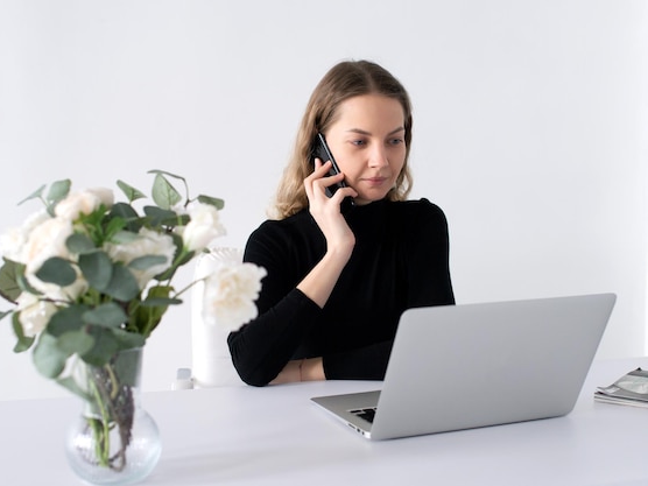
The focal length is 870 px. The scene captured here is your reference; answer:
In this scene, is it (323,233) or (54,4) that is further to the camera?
(54,4)

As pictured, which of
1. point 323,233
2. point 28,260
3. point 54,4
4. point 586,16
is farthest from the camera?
point 586,16

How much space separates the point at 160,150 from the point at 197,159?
137 millimetres

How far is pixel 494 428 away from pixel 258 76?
1995 millimetres

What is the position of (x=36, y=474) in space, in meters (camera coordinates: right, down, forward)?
(-0.43, 0.34, 1.28)

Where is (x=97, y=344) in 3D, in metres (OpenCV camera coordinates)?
(-0.29, 0.13, 1.11)

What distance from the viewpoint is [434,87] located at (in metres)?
3.41

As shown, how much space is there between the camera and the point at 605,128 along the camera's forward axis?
3.69 metres

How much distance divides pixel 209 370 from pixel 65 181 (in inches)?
45.2

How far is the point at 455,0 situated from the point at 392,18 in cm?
28

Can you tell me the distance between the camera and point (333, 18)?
325 centimetres

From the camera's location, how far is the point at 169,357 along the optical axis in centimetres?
322

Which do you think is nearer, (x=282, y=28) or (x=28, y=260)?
(x=28, y=260)

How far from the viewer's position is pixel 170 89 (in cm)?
310

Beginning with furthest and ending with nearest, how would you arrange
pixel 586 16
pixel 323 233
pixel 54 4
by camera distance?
pixel 586 16 > pixel 54 4 > pixel 323 233

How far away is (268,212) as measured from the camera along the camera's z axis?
242 cm

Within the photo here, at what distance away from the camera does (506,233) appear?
3.59 metres

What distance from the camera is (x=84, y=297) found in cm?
116

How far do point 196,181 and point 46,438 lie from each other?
180 cm

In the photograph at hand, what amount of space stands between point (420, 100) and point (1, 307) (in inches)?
68.4

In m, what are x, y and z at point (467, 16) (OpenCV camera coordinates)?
(0.57, -0.89, 3.44)

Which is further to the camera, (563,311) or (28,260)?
(563,311)

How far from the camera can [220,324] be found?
115 cm
